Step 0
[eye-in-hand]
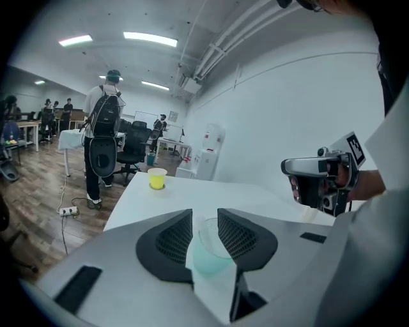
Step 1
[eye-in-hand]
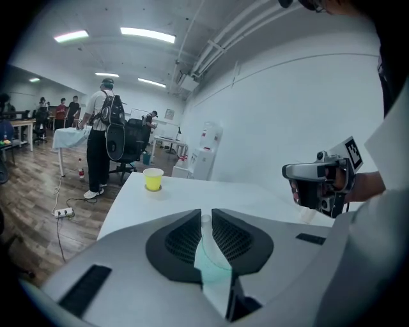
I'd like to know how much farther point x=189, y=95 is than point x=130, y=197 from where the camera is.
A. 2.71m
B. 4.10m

B

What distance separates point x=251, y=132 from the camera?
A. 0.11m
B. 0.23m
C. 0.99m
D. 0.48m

C

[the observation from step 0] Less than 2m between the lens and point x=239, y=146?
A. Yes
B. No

A

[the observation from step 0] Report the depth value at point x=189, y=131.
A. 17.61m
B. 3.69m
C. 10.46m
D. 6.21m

B

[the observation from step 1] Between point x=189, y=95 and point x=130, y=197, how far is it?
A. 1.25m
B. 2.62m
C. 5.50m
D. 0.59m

C

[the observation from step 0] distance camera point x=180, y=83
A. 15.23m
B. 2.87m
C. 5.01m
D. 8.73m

B

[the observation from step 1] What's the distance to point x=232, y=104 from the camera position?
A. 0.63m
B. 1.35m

B

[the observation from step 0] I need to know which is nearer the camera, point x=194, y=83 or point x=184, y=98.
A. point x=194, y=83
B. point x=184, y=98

A

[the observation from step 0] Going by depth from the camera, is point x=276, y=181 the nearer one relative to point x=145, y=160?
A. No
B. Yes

B

